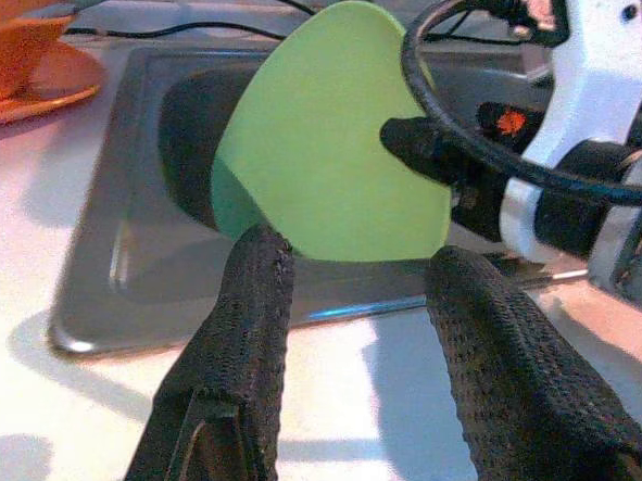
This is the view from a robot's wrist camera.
Question: camera-to-surface at (224,51) minus camera-to-plate seen at (329,144)? [millimetres]
Answer: 196 millimeters

Question: Camera distance of the surface at (22,388)? [millimetres]
Answer: 144 millimeters

Question: How far would I have to move to get from the surface at (22,388) to the plate seen at (329,144) in a straight line? [millimetres]
Answer: 195 millimeters

Question: What's the 3D distance the surface at (339,392) to the surface at (185,395)? [millimetres]
Answer: 104 millimeters

Question: Work out how far the surface at (226,187) is from the surface at (253,292). [millimetres]
Answer: 242 millimeters

Question: whats closer to the camera the surface at (226,187) or the surface at (185,395)
Answer: The surface at (185,395)

